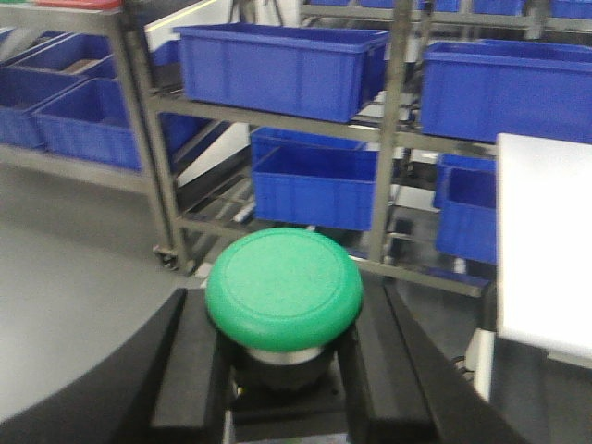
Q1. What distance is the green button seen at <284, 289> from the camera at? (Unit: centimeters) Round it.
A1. 10 cm

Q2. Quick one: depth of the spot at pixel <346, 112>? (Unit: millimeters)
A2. 1020 mm

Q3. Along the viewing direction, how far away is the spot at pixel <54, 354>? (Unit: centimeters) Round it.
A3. 135 cm

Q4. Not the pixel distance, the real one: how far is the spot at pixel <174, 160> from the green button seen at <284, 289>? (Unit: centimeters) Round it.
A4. 143 cm

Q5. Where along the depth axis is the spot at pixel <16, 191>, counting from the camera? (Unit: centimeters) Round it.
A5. 205 cm

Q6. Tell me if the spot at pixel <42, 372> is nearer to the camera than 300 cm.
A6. Yes

